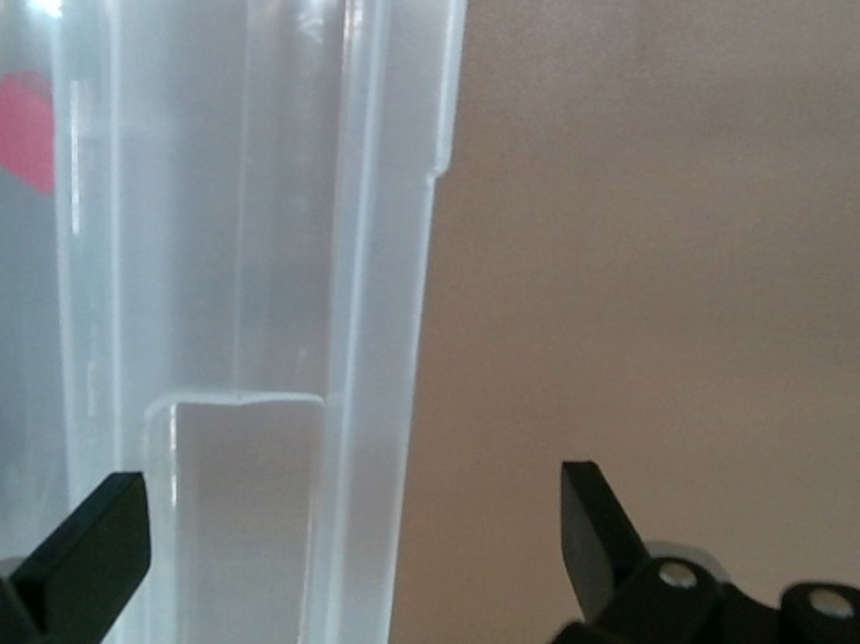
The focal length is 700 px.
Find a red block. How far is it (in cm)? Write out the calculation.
Pixel: (11, 130)
Endpoints: (5, 167), (49, 97)
Apparent size = sqrt((49 - 5)^2 + (167 - 97)^2) = 83 px
Physical size ≈ 3.5 cm
Distance from the camera = focal length * physical size / apparent size = 700 * 3.5 / 83 = 29.5 cm
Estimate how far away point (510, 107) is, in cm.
30.9
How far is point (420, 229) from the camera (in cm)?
31.9
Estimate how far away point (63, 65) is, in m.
0.28
